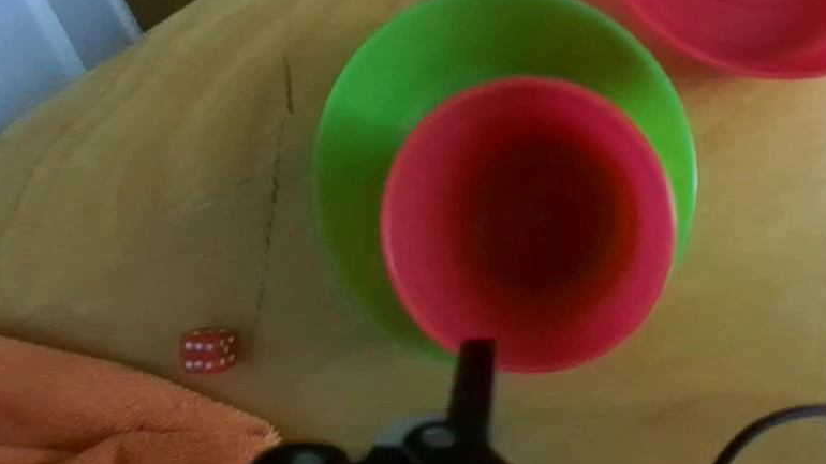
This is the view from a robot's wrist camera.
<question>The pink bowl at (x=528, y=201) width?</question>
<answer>3.1 inches</answer>
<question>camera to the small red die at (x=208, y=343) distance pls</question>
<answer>11.6 inches</answer>
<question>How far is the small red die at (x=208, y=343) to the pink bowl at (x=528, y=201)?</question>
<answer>5.2 inches</answer>
